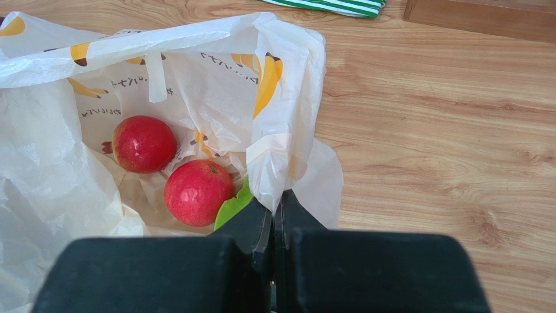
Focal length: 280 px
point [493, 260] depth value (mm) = 310
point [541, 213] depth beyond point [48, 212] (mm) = 70
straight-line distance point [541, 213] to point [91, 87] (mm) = 488
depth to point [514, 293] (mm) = 302
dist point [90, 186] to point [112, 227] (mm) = 51
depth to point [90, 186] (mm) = 256
